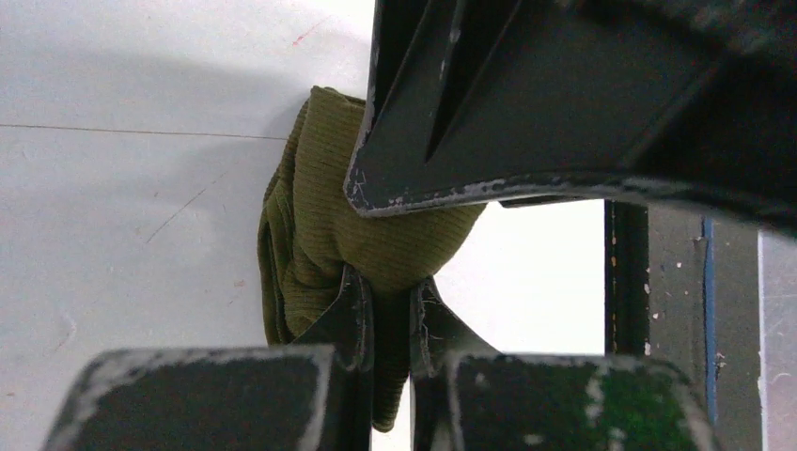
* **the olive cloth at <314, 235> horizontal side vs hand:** left
